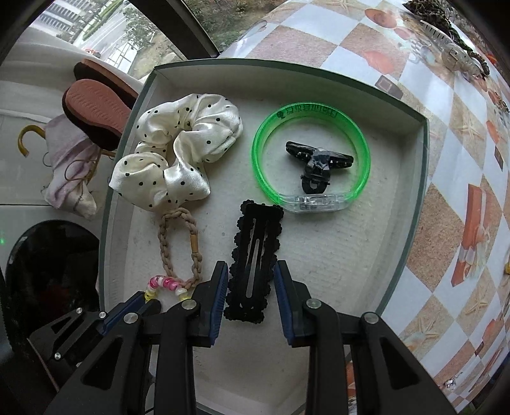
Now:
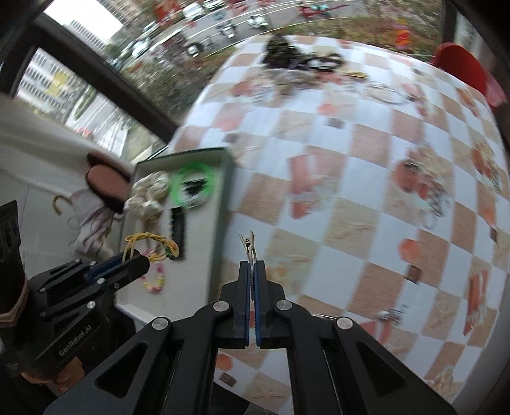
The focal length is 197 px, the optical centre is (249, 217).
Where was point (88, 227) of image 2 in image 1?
[63, 170]
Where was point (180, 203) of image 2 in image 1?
[275, 197]
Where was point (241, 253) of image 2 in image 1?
hidden
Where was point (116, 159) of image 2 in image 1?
[119, 74]
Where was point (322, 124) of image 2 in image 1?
[491, 151]
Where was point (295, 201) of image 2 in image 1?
[460, 259]
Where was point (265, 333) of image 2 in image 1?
on the gripper
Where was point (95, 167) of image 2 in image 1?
[80, 82]
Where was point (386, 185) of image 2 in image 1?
[507, 262]
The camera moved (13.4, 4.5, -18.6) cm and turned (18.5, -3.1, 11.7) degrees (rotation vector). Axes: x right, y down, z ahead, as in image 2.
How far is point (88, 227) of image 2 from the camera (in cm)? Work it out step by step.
In image 1: (63, 170)
Lens distortion: too large to triangulate
Depth ≈ 50.6 cm
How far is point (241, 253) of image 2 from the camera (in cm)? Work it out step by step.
In image 1: hidden, so can't triangulate
Depth ≈ 26.5 cm
